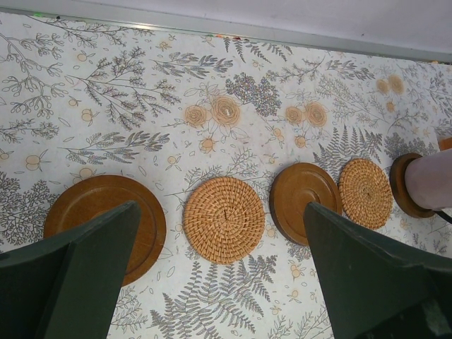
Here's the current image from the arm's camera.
- Looking at the picture, what's the actual width of the tan coaster @ column 223, row 213? No need to be exact.
- 10 cm
- From the camera, how far is the tan coaster @ column 223, row 213? No need to be exact.
- 31 cm
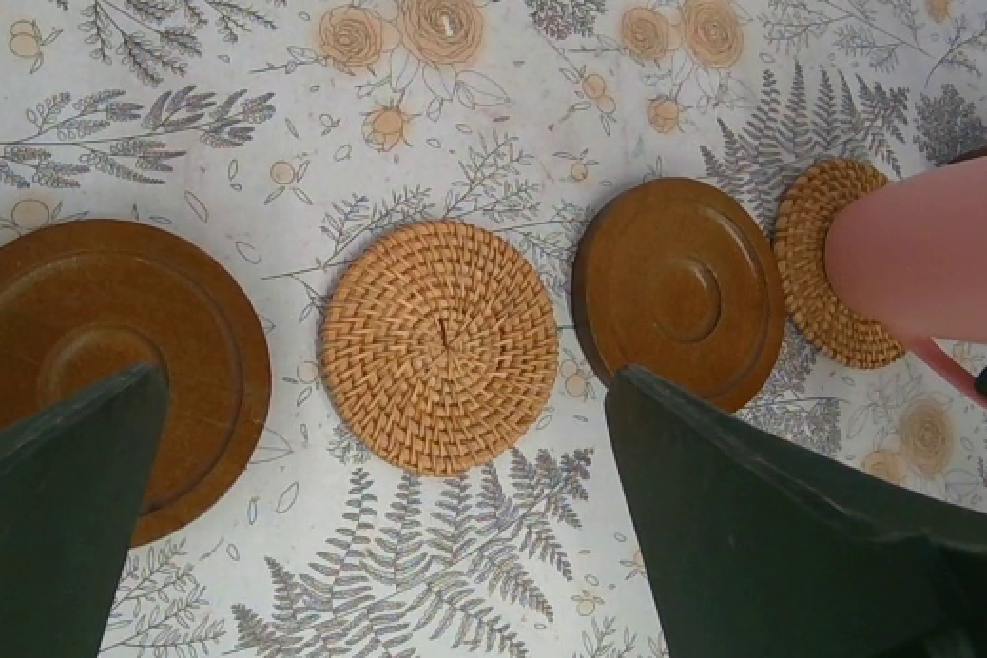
- From the camera, how far is the tan coaster @ column 438, row 333? No need to be exact.
- 29 cm
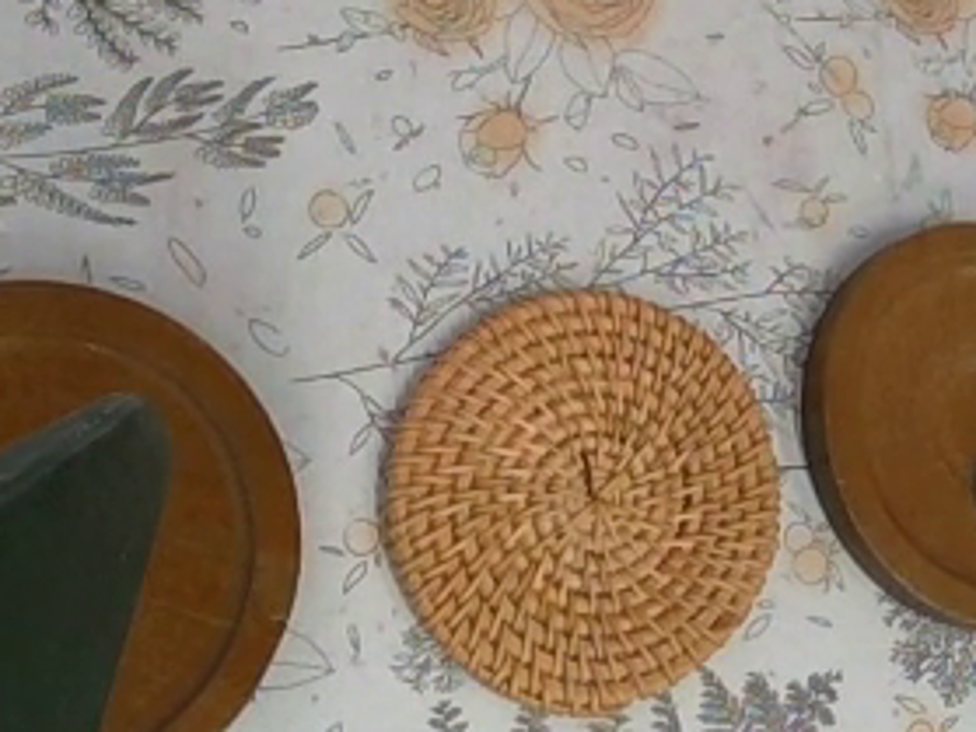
- From the camera, how far is the tan coaster @ column 578, row 506? No need to be exact.
- 32 cm
